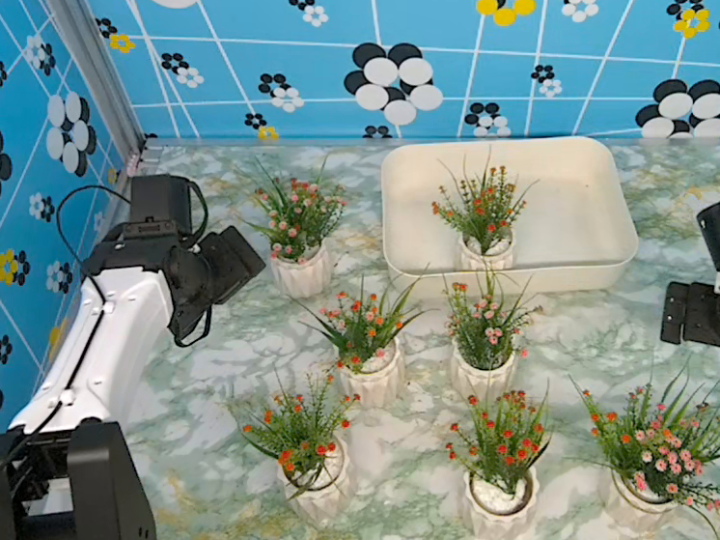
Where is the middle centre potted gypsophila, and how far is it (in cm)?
(485, 322), 86.2 cm
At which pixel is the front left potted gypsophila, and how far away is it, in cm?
(305, 434), 78.8 cm
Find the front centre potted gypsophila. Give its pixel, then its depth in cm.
(502, 446), 74.0 cm
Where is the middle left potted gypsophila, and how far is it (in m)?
(365, 329), 0.849 m
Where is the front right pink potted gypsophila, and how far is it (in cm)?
(664, 451), 73.4 cm
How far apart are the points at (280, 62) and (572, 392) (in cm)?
69.4
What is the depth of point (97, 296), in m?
0.568
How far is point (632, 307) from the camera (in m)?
1.026
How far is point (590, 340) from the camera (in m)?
0.993
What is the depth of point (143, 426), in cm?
92.0
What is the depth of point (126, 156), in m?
1.262
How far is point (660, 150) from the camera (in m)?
1.228
